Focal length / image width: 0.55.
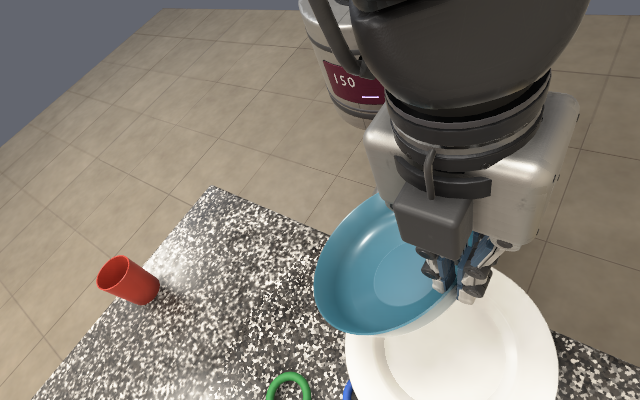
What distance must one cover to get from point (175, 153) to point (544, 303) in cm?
231.1

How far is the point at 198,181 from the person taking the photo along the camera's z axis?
2.279m

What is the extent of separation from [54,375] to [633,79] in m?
2.401

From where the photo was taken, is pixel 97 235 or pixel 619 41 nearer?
pixel 619 41

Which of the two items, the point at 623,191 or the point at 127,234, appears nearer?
the point at 623,191

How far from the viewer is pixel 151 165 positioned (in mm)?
2541

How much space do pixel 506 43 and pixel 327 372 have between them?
498mm

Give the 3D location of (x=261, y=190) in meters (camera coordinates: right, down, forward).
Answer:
(-0.334, -0.054, 2.058)

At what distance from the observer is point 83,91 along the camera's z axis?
3662 mm

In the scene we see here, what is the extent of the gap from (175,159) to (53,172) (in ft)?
4.043

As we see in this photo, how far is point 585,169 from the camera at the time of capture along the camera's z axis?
1.527 m

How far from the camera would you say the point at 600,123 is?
1628 millimetres

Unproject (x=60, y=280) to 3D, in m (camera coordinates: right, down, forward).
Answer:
(-1.551, 0.481, 2.154)

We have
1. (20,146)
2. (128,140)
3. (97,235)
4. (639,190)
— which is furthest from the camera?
(20,146)

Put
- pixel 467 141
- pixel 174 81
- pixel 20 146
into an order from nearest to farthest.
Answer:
pixel 467 141 < pixel 174 81 < pixel 20 146

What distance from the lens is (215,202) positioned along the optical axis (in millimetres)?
784

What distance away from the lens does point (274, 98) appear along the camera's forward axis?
8.330 feet

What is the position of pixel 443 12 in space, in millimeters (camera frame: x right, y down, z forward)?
(38, -57, 110)

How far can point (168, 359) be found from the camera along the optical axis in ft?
1.975

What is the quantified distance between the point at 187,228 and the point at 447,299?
614mm

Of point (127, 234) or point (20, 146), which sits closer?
point (127, 234)

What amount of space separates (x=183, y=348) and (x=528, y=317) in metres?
0.525

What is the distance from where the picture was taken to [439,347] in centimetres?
48.0
